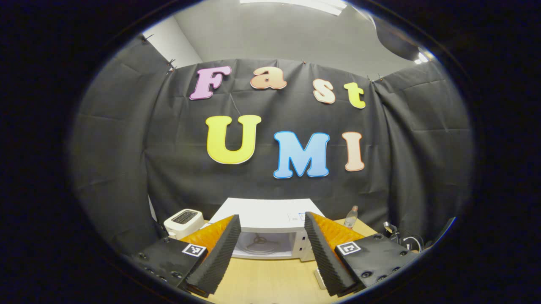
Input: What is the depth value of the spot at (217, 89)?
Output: 81.7 centimetres
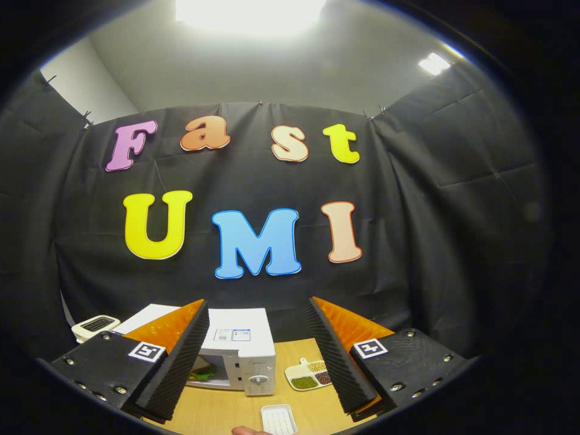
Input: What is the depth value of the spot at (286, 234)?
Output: 76.6 centimetres
